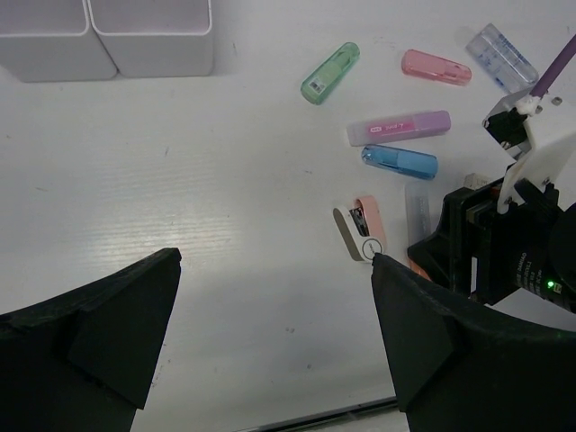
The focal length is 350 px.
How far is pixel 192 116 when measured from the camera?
1.168ft

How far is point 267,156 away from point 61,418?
309mm

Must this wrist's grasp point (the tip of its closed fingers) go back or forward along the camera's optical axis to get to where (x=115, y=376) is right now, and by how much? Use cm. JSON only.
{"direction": "back", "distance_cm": 5.3}

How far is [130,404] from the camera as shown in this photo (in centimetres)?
10.6

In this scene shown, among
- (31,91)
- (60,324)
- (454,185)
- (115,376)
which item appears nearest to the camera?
(60,324)

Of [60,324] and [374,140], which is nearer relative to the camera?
[60,324]

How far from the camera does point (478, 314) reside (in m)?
0.081

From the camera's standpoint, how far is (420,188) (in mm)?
391

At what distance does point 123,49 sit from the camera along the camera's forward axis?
0.990ft

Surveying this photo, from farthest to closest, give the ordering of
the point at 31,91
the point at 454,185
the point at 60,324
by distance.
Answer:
the point at 454,185 > the point at 31,91 > the point at 60,324

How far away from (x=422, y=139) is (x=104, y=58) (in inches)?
13.06

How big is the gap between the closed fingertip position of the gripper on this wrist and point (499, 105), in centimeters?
19.2

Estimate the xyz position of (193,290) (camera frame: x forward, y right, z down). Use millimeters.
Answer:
(335, -89, 67)

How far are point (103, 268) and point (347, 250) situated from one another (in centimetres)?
23.6

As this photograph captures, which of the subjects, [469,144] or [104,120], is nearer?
[104,120]

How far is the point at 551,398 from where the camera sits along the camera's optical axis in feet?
0.169

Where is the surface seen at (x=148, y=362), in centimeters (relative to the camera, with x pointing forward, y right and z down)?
(12.0, -4.7, 4.9)

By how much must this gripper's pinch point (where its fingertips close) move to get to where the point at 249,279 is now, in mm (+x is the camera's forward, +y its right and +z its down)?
(196, -31, 42)

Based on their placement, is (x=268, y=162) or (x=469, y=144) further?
(x=469, y=144)

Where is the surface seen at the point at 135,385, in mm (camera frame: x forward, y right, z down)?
(109, -47, 52)

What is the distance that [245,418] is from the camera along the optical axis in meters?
0.329

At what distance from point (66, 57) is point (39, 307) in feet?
0.984

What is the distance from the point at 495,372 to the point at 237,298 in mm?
299

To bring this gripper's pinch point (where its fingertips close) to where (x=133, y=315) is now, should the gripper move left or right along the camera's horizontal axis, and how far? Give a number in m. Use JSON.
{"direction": "left", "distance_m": 0.041}

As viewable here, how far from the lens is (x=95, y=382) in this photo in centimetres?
8.7

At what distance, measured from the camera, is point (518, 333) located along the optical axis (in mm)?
62

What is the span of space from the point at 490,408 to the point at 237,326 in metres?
0.294
